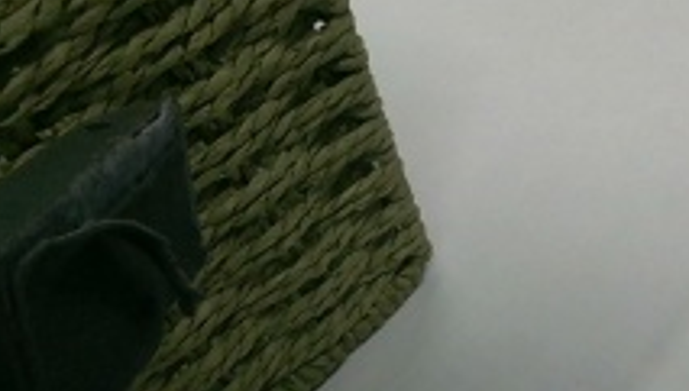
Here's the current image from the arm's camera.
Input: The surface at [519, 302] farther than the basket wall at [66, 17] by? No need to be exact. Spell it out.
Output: Sixty-six millimetres
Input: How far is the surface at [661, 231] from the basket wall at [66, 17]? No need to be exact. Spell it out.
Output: One hundred thirty-seven millimetres
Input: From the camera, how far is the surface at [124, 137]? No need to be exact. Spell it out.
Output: Eighty-four millimetres
